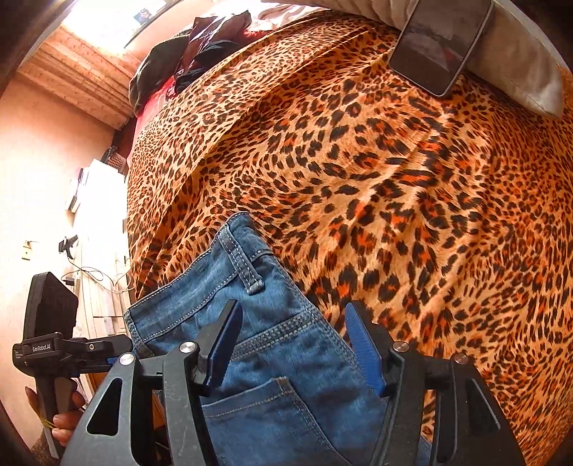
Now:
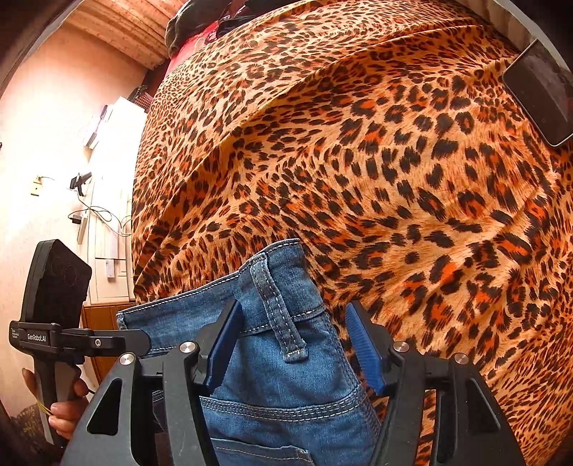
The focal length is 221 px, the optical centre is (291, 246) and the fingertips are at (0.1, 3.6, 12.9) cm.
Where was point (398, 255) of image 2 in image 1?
[318, 209]
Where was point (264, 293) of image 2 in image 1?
[228, 248]
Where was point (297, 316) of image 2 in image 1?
[252, 257]
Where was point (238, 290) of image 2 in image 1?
[211, 260]
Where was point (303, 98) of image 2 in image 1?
[242, 130]
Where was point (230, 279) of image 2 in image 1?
[206, 254]
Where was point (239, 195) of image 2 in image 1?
[209, 204]
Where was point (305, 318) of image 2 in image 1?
[257, 256]
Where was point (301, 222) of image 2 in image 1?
[250, 207]
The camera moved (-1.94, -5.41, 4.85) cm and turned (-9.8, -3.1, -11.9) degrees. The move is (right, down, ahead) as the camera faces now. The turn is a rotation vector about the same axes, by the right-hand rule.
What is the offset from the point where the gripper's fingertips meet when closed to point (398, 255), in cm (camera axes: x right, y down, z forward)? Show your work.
Same point in image 1: (318, 209)
Lens distortion: small
Corrected for the turn = (318, 209) rotated by (9.8, 3.1, 11.9) degrees = (343, 176)
Shift in y = 176 - 255 = -79 px
Pixels from centre = 176 - 246 = -70 px
Depth = (focal length * move down - pixels from centre * move ahead) / shift = (221 * (-5.41) - (-70) * 4.85) / (-79) = (-1195.61 - (-339.5)) / (-79) = -856.11 / (-79) = 10.8 cm
Right of the camera ~ 5.7 cm
Down from the camera ~ 0.5 cm
From the fingertips = (right, down, depth) - fingertips = (5.7, 0.5, 10.8) - (0.1, 3.6, 12.9) = (5.6, -3.1, -2.1) cm
Would the fingertips close on that exact spot? no
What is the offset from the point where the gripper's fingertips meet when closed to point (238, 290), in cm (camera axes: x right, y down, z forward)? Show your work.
Same point in image 1: (211, 260)
Lens distortion: small
Corrected for the turn = (211, 260) rotated by (9.8, 3.1, 11.9) degrees = (226, 207)
Shift in y = 207 - 290 = -83 px
Pixels from centre = 207 - 246 = -39 px
Depth = (focal length * move down - pixels from centre * move ahead) / shift = (221 * (-5.41) - (-39) * 4.85) / (-83) = (-1195.61 - (-189.15)) / (-83) = -1006.46 / (-83) = 12.1 cm
Right of the camera = (x - centre x) * depth / focal length = (238 - 291) * 12.1 / 221 = -2.9 cm
Down from the camera = (y - centre y) * depth / focal length = (290 - 246) * 12.1 / 221 = 2.4 cm
From the fingertips = (right, down, depth) - fingertips = (-2.9, 2.4, 12.1) - (0.1, 3.6, 12.9) = (-3.0, -1.2, -0.8) cm
Would the fingertips close on that exact spot? maybe
